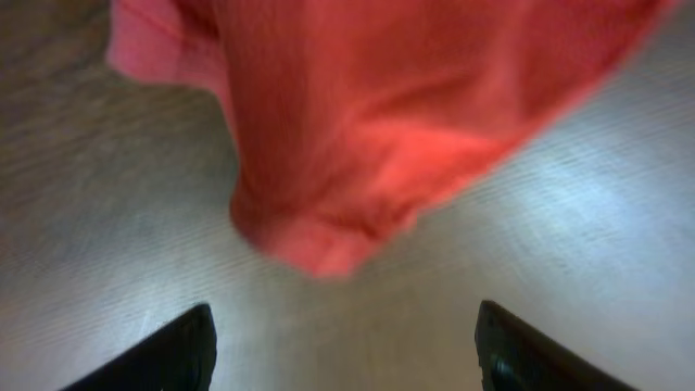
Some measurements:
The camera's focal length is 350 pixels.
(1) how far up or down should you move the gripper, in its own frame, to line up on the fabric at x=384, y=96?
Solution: up 54 millimeters
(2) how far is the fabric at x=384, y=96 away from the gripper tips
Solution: 62 millimeters
